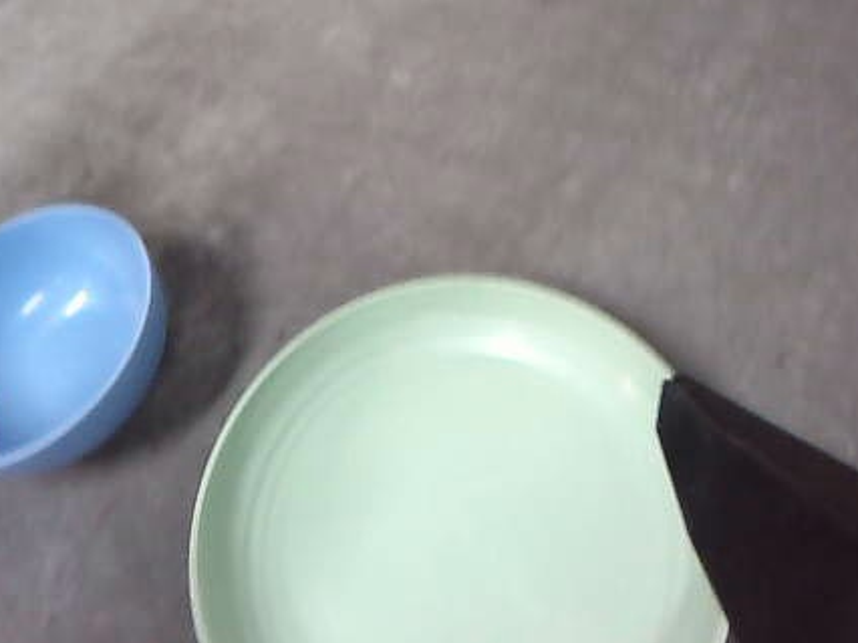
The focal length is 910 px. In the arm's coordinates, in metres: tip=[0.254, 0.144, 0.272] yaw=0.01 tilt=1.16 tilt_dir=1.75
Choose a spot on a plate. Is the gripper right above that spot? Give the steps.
Plate: pixel (450, 484)
Where the gripper would land: below the picture
Error right in the picture ≈ -0.036 m
Error up in the picture ≈ 0.098 m
Picture right, in the arm's axes = (cos(yaw), sin(yaw)) = (cos(0.01), sin(0.01)) = (1.000, 0.010)
Picture up, in the arm's axes = (-sin(yaw), cos(yaw)) = (-0.010, 1.000)
Move = error right × picture right + error up × picture up = -0.036 × (1.000, 0.010) + 0.098 × (-0.010, 1.000) = (-0.037, 0.098) m
Target = tip + move = (0.254, 0.144) + (-0.037, 0.098) = (0.217, 0.242) m
Distance to move = √((-0.037)² + 0.098²) = 0.105 m
Lined up (within 0.02 m)? 0.105 ≥ 0.02, so no
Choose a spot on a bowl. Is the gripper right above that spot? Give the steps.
Bowl: pixel (39, 329)
Where the gripper would land: below the picture
Error right in the picture ≈ -0.242 m
Error up in the picture ≈ 0.210 m
Picture right, in the arm's axes = (cos(yaw), sin(yaw)) = (cos(0.01), sin(0.01)) = (1.000, 0.010)
Picture up, in the arm's axes = (-sin(yaw), cos(yaw)) = (-0.010, 1.000)
Move = error right × picture right + error up × picture up = -0.242 × (1.000, 0.010) + 0.210 × (-0.010, 1.000) = (-0.244, 0.208) m
Target = tip + move = (0.254, 0.144) + (-0.244, 0.208) = (0.010, 0.352) m
Distance to move = √((-0.244)² + 0.208²) = 0.321 m
Lined up (within 0.02 m)? 0.321 ≥ 0.02, so no
